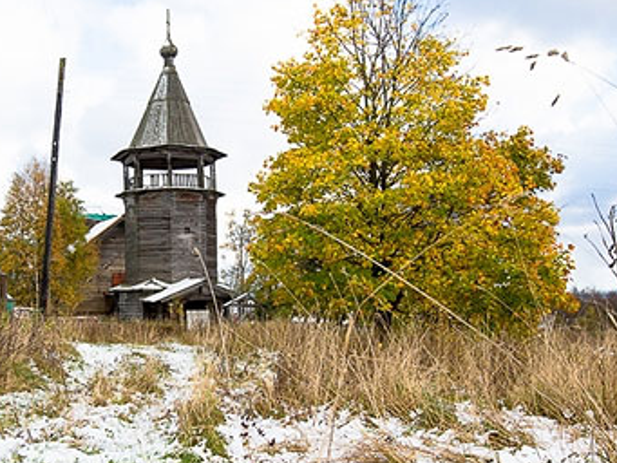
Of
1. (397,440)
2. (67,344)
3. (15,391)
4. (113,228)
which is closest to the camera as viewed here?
(397,440)

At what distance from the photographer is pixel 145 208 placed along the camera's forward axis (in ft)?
90.0

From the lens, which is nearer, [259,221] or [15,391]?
[15,391]

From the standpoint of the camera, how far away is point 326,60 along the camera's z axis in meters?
12.5

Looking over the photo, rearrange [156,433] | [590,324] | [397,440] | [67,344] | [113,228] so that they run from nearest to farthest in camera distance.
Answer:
[397,440] → [156,433] → [590,324] → [67,344] → [113,228]

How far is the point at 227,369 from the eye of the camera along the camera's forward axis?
25.1 ft

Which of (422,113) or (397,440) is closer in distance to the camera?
(397,440)

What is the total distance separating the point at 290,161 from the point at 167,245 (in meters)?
16.5

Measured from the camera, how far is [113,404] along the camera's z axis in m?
6.10

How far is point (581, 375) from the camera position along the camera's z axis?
17.5ft

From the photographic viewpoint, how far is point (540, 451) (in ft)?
13.0

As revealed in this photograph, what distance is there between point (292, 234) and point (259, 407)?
20.2 feet

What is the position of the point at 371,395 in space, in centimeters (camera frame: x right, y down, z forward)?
(51, 135, 523)

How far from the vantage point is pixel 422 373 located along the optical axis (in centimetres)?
634

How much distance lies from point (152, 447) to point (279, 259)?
307 inches

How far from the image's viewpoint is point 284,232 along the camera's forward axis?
11958 millimetres

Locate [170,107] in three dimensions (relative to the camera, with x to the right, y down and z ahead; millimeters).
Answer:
(-6166, -5497, 28038)

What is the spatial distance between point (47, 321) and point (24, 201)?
69.3 ft

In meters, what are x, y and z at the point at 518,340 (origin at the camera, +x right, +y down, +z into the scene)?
(3.00, 1.61, 9.59)

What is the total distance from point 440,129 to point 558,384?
25.4ft

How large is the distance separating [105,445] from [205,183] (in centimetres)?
2417

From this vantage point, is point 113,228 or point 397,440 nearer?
point 397,440

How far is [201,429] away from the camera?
4.80m
